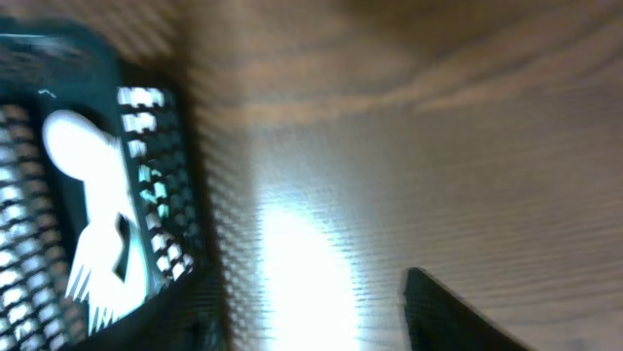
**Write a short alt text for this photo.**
White forks in a black organizer on a table

**Quick sanity check: the spot at pixel (72, 289) more than 50 cm out from the camera?**
No.

**How far away does the black container at pixel (161, 146) sit from the point where this was shot? A rough figure will do.**
About 18 cm.

**How far from the camera would you say the spot at pixel (336, 240) is? A rough figure will do.**
About 23 cm.

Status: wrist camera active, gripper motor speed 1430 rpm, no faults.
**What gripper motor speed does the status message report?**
1430 rpm

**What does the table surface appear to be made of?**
It appears to be made of wood.

**Can you estimate how far the black container at pixel (161, 146) is from the spot at pixel (72, 289)? A rough figure will do.**
About 14 cm.

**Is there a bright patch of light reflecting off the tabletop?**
Yes, a bright patch of light reflects off the tabletop.

